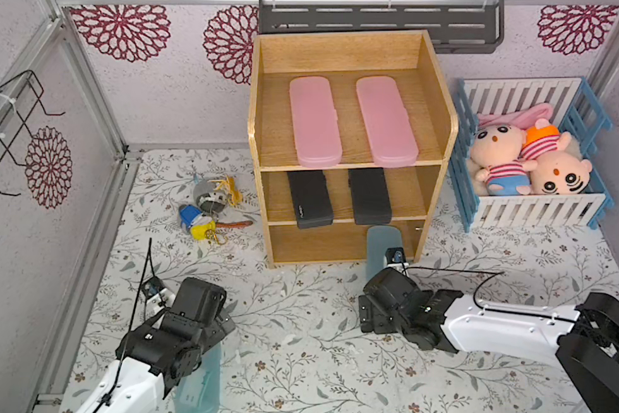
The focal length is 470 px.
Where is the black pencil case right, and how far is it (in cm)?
(372, 181), 92.5 cm
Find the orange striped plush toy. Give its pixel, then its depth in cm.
(554, 167), 100.7 cm
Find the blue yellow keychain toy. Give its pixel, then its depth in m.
(202, 227), 1.034 m
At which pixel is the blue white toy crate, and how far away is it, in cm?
(580, 112), 115.4 cm
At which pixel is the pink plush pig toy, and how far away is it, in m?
(496, 143), 1.030 m
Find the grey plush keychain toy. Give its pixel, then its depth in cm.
(210, 201), 105.2 cm
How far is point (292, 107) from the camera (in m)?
0.833
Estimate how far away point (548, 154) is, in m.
1.036
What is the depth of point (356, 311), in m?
0.945
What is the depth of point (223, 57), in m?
1.085
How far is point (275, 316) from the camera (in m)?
0.943
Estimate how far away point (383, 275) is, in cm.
72.3
